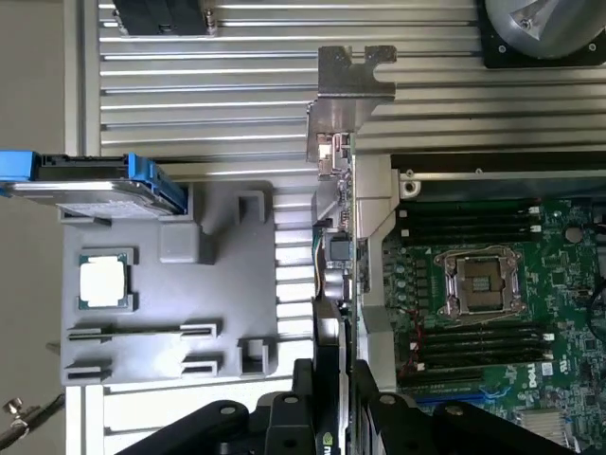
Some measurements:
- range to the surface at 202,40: 422 millimeters
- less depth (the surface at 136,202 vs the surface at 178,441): the surface at 178,441
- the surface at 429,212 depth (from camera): 405 millimeters
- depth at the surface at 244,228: 401 millimeters
